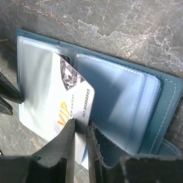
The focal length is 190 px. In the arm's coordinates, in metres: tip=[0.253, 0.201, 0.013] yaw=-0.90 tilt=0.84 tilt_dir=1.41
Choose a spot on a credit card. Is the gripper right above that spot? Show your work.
Credit card: pixel (67, 99)
Spot straight below the gripper: (90, 118)
Offset right in the picture ≈ -0.010 m
Offset up in the picture ≈ 0.019 m
Picture right, in the arm's axes = (cos(yaw), sin(yaw)) = (cos(-0.90), sin(-0.90)) = (0.622, -0.783)
Picture up, in the arm's axes = (-sin(yaw), cos(yaw)) = (0.783, 0.622)
Move = offset right × picture right + offset up × picture up = -0.010 × (0.622, -0.783) + 0.019 × (0.783, 0.622) = (0.009, 0.020) m
Target = tip + move = (0.253, 0.201) + (0.009, 0.020) = (0.262, 0.221) m
Length of the move = √(0.009² + 0.020²) = 0.022 m
Lined up (within 0.02 m)? 0.022 ≥ 0.02, so no
